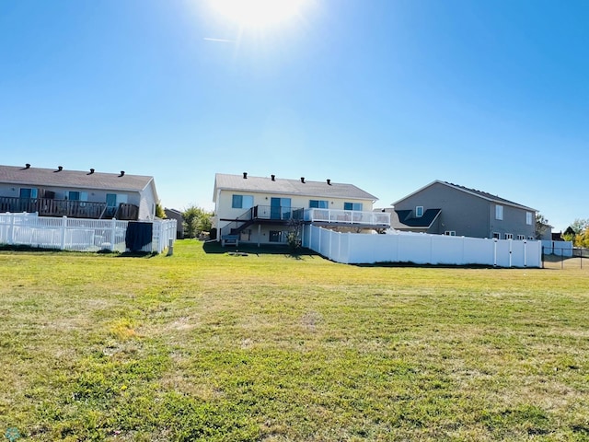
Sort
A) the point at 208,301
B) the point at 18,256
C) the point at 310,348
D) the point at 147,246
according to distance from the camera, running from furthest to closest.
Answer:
the point at 147,246 > the point at 18,256 > the point at 208,301 > the point at 310,348

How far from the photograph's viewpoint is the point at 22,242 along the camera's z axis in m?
16.4

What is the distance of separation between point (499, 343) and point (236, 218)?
25.3 m

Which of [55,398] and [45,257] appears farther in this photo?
[45,257]

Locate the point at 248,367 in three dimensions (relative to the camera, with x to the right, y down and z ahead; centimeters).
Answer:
(-51, 164, 395)

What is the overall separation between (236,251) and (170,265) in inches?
327

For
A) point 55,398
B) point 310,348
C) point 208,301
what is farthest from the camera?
point 208,301

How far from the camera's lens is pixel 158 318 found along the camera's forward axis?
5926 millimetres

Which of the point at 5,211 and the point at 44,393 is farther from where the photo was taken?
the point at 5,211

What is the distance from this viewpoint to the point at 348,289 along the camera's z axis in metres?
9.27

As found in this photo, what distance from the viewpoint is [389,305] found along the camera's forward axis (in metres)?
7.46

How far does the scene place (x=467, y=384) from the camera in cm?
376

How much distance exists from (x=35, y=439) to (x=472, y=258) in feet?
75.0

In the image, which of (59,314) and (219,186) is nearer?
(59,314)

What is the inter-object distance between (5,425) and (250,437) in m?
1.91

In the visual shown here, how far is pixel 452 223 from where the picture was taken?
116ft

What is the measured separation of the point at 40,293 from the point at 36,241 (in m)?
11.7

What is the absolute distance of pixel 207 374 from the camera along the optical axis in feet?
12.3

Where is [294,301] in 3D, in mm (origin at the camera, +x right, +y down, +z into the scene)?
(10, 1699, 7453)

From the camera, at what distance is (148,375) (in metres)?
3.71

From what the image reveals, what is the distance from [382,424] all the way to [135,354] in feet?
9.79

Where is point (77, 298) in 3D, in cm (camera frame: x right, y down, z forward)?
(-422, 151, 687)

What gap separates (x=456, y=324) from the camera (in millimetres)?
6109
